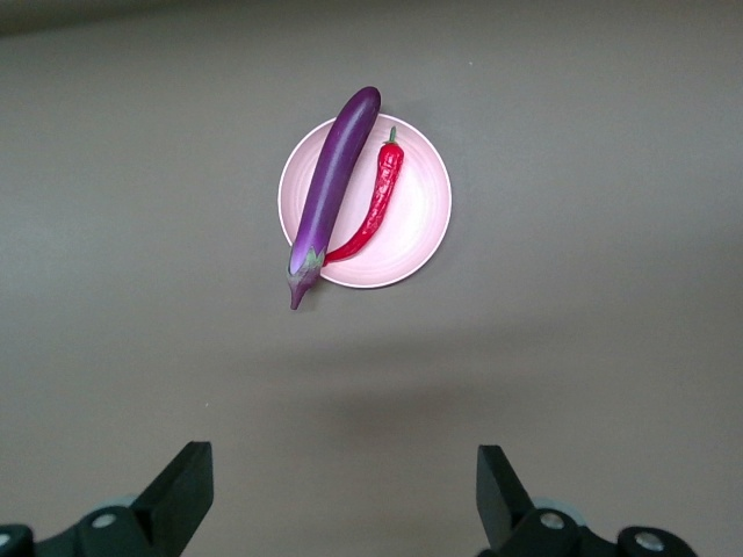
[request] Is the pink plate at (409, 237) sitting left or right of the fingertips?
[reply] Right, that's it.
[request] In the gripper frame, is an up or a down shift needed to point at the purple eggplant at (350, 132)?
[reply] You'd move up.
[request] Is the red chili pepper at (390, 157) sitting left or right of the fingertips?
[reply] Right, that's it.
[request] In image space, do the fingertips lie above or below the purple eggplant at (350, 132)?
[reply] The fingertips appear below the purple eggplant at (350, 132) in the picture.
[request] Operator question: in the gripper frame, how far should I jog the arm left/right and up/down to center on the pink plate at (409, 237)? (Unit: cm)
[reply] The gripper should go 4.9 cm to the right and 8.4 cm up.
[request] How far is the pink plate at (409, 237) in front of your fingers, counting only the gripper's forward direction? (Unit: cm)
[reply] Still 37.0 cm.
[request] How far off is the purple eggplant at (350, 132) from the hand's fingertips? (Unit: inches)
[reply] Distance is 15.0 in.
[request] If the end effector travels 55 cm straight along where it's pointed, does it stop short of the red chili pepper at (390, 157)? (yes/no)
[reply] No.
